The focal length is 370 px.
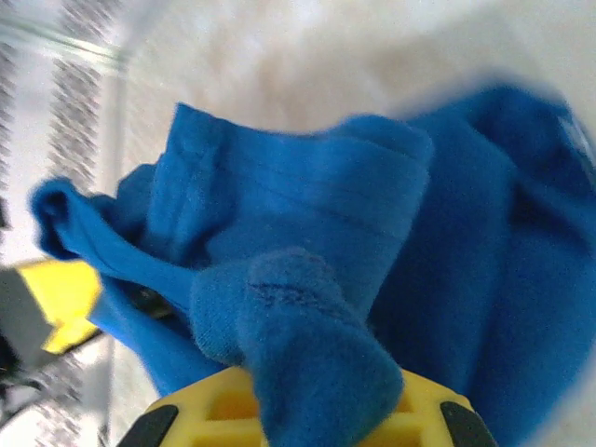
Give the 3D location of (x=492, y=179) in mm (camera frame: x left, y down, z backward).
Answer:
(-76, -19, -142)

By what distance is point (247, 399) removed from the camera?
0.069 meters

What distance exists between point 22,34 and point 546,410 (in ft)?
2.842

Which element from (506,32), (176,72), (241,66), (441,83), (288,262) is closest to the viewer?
(288,262)

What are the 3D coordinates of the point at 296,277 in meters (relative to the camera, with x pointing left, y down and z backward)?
(0.000, 0.009, -0.065)

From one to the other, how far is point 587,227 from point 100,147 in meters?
0.791

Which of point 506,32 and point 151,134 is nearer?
point 506,32

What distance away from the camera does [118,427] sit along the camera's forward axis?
60.0cm

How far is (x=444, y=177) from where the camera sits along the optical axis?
150 mm

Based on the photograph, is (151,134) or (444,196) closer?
(444,196)

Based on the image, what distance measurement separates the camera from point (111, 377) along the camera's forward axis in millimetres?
714

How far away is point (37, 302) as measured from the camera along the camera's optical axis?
0.193 metres

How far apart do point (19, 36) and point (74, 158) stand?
0.725 feet

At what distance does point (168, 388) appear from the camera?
0.126 meters

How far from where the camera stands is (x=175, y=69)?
1.542 ft

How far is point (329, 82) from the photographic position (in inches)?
9.51

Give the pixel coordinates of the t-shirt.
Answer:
(372, 242)

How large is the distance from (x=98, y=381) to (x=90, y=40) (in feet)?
2.136
